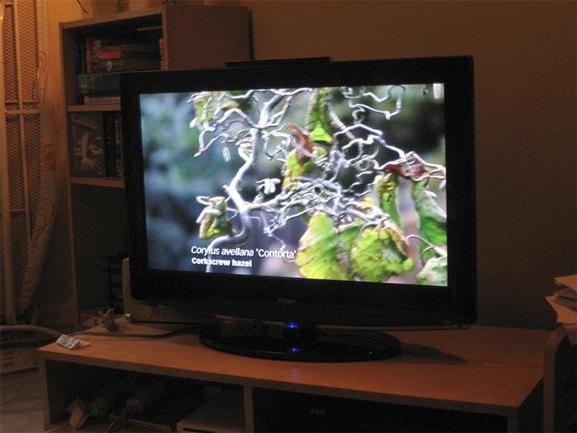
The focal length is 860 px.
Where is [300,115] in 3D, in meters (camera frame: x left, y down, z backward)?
(-0.03, -0.25, -2.12)

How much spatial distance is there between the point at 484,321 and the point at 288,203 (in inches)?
28.4

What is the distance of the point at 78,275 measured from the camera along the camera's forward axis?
124 inches

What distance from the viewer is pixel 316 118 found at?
2100mm

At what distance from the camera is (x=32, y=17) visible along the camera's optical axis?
137 inches

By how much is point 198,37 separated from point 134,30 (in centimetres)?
43

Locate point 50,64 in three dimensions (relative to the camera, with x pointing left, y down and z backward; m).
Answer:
(0.98, -0.62, -3.52)

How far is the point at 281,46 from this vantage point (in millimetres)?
2766

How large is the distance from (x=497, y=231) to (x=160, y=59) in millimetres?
1252

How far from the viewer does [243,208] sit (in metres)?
2.20

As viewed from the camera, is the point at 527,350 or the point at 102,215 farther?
the point at 102,215

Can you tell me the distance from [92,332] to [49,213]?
119 centimetres

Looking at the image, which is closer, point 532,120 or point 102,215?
point 532,120

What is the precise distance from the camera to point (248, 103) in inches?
85.9

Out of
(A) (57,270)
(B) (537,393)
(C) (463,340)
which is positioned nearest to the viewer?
(B) (537,393)

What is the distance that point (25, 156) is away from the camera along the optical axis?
3496 mm

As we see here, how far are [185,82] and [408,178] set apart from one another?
0.65 m

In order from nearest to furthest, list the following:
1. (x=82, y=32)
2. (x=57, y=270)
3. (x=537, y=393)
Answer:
(x=537, y=393) → (x=82, y=32) → (x=57, y=270)

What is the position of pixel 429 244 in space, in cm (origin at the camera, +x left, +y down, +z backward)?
(-33, 7, -202)

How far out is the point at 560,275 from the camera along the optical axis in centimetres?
230

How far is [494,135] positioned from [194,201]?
2.79 ft

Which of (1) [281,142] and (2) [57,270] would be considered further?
(2) [57,270]

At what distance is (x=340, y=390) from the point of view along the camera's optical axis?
1875 mm
